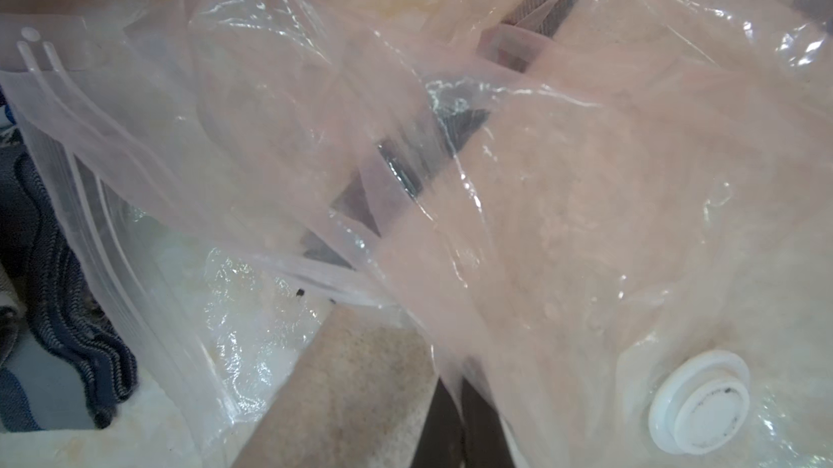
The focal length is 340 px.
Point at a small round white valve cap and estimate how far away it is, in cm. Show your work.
Position in the image: (702, 400)
Endpoints: (652, 402), (749, 402)
Size in the image = 749 - 652 = 97 px
True size ≈ 5.4 cm
Distance from the camera = focal length * true size / size in the image = 340 * 5.4 / 97 = 18.9 cm
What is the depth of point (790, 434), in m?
0.19
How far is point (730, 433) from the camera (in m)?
0.19
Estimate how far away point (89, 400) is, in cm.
29.6
